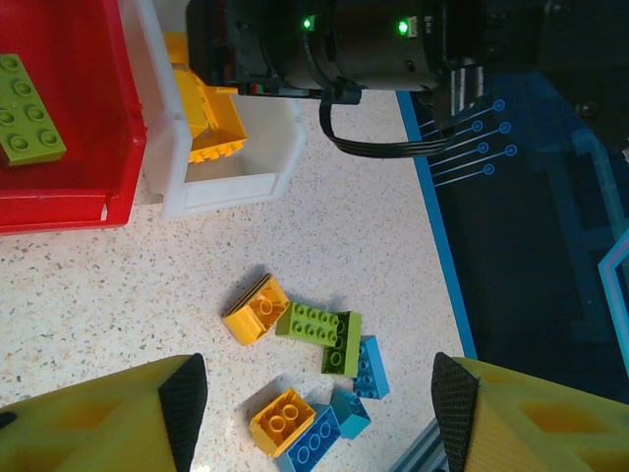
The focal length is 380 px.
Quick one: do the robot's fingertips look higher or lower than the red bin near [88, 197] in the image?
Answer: The robot's fingertips are lower in the image.
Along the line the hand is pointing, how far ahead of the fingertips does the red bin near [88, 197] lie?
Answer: Along the gripper's pointing direction, the red bin near [88, 197] lies ahead of the fingertips by 5.5 in.
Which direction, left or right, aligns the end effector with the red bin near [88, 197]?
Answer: To center on the red bin near [88, 197], the arm must translate left.
